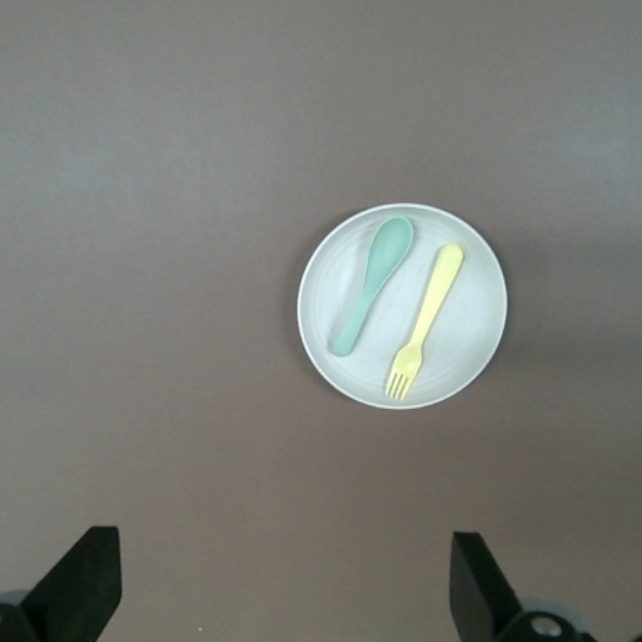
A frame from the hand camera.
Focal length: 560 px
How far am I from the fork at pixel (409, 358), measured at the fingertips in mm? Tell me briefly. -> approx 414 mm
how much left or right till im lined up with the pale round plate at pixel (464, 338)
I need it in mm. Tell me briefly. -> That's 151 mm right.
tell me up or down in the wrist image to point at the pale round plate at pixel (464, 338)
Tell me briefly. -> Up, as the camera sees it.
Is 200 mm more than the distance from the fingertips to the grey-green spoon at pixel (393, 239)? Write 1 for yes and 0 for no. -> 0
Along the tool's pointing axis, how far past the tip is the pale round plate at pixel (464, 338) in mm? Tell me briefly. -> About 400 mm.
